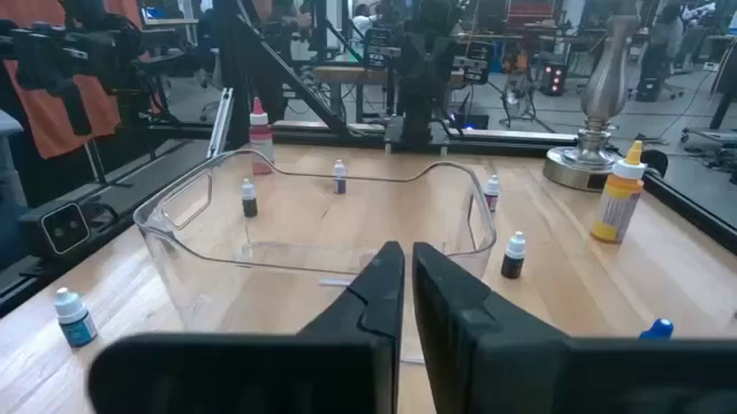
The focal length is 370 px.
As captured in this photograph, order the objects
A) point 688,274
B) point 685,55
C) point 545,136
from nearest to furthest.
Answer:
1. point 688,274
2. point 545,136
3. point 685,55

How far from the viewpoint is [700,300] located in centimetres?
34.0

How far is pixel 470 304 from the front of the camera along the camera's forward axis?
0.230ft

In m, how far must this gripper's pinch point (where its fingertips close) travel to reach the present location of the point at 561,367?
0.073

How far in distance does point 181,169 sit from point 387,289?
2.110ft

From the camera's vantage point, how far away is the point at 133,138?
78.4cm

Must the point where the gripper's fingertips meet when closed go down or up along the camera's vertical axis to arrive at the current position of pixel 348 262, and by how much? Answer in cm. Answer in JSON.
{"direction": "down", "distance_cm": 3.9}

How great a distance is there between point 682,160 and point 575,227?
4292 mm

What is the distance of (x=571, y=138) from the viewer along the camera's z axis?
29.59 inches

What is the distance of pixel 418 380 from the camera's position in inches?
10.12

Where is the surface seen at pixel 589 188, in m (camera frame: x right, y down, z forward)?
(0.339, -0.030, 0.571)

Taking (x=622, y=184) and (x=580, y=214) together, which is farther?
(x=580, y=214)

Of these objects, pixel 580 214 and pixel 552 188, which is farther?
pixel 552 188

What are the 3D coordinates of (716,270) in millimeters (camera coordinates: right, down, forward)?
(360, 66, 383)

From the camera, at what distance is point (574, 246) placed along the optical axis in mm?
425

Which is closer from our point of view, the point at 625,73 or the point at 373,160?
the point at 625,73

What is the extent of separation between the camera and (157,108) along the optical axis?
2.708 feet

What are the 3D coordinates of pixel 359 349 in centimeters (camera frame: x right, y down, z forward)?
(-0.1, 1.4, 3.6)

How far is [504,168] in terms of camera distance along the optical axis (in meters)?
0.661

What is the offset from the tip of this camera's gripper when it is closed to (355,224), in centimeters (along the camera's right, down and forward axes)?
(-2.6, 0.3, 35.2)

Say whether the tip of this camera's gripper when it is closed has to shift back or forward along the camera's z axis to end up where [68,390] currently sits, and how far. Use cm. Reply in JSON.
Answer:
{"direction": "forward", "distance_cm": 13.6}

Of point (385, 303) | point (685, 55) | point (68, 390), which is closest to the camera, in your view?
point (385, 303)

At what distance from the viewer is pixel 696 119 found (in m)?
4.121

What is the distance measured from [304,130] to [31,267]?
50.6 cm

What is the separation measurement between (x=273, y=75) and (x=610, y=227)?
0.606 metres

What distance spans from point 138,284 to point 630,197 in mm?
514

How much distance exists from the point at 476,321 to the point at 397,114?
700mm
